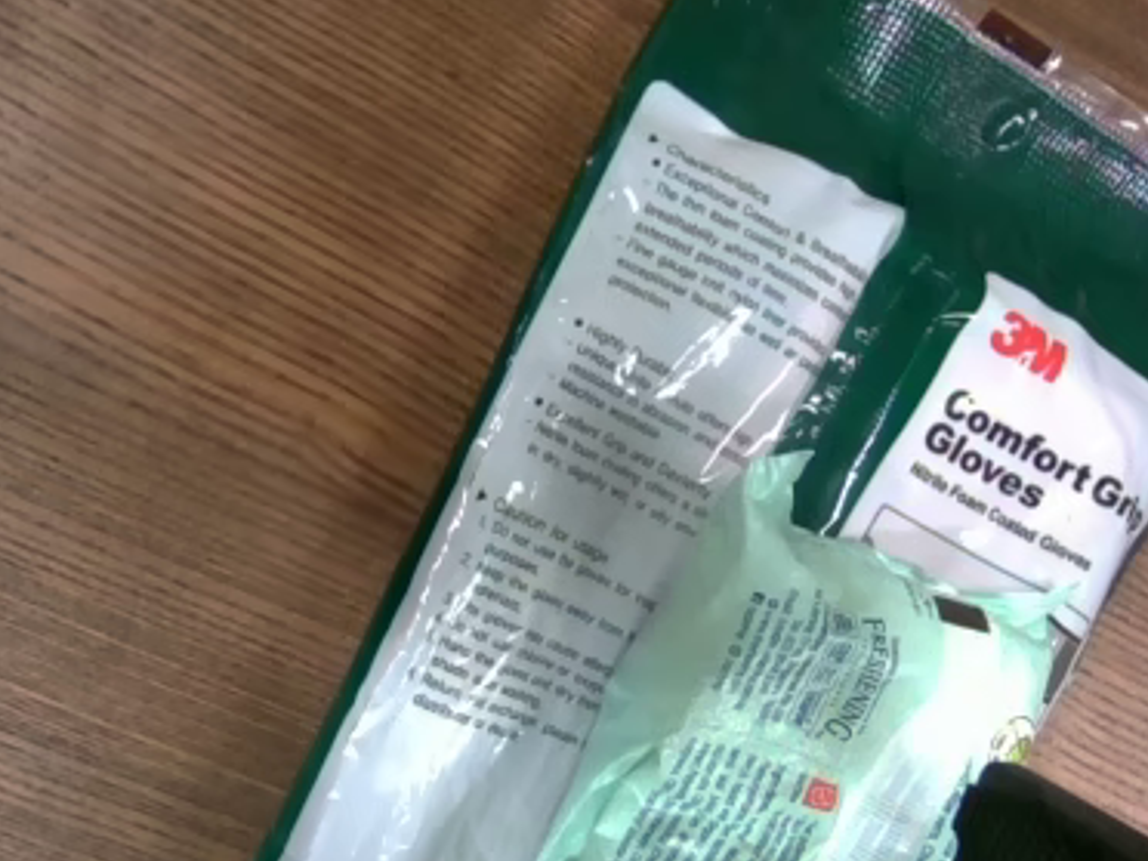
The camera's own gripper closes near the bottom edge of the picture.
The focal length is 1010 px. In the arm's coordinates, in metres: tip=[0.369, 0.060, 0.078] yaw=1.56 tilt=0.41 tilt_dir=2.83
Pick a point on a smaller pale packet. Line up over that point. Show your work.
Smaller pale packet: pixel (825, 686)
Going straight down, the gripper lands at: (379, 625)
Gap right in the picture ≈ 0.064 m
Gap up in the picture ≈ -0.001 m
Picture right, in the arm's axes = (cos(yaw), sin(yaw)) = (cos(1.56), sin(1.56)) = (0.011, 1.000)
Picture up, in the arm's axes = (-sin(yaw), cos(yaw)) = (-1.000, 0.011)
Move = gap right × picture right + gap up × picture up = 0.064 × (0.011, 1.000) + (-0.001) × (-1.000, 0.011) = (0.002, 0.064) m
Target = tip + move = (0.369, 0.060) + (0.002, 0.064) = (0.371, 0.124) m
Length of the move = √(0.002² + 0.064²) = 0.064 m
Lined up before the move (within 0.02 m)? 0.064 ≥ 0.02, so no
